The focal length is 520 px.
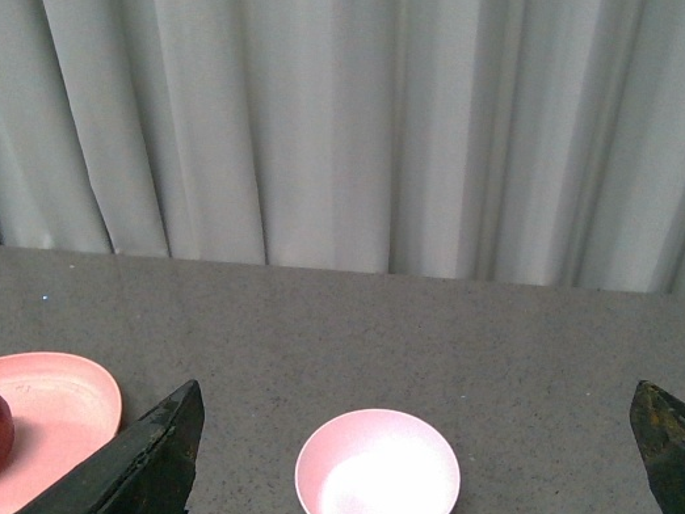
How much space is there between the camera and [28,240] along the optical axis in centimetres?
80.8

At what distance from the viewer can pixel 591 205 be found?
0.683m

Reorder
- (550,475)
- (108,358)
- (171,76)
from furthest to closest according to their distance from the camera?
1. (171,76)
2. (108,358)
3. (550,475)

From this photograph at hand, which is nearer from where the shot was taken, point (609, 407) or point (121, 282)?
point (609, 407)

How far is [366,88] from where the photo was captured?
0.605 m

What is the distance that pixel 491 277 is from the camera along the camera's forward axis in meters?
0.752

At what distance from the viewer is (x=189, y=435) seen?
0.093m

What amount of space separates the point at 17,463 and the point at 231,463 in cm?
18.0

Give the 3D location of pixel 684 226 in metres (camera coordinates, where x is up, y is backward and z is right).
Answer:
(0.040, -0.645, 0.435)

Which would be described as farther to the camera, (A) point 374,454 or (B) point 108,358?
(B) point 108,358

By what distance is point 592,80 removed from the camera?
56.9 centimetres

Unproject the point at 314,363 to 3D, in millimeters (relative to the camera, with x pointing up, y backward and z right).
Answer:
(-114, -553, -30)

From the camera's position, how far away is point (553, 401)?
1.614ft

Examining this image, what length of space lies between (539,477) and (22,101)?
714mm

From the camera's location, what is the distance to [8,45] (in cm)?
62.7

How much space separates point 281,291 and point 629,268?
1.519 ft

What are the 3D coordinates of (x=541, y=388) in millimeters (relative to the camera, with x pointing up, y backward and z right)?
(-132, -509, 199)

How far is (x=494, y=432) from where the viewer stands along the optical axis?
462 millimetres

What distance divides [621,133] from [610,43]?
0.117 metres

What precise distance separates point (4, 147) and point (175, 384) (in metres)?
0.441

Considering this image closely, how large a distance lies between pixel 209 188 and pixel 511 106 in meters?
0.393

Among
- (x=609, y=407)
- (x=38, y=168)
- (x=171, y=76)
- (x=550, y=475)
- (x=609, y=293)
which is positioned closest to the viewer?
(x=550, y=475)

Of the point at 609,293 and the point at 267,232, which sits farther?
the point at 267,232
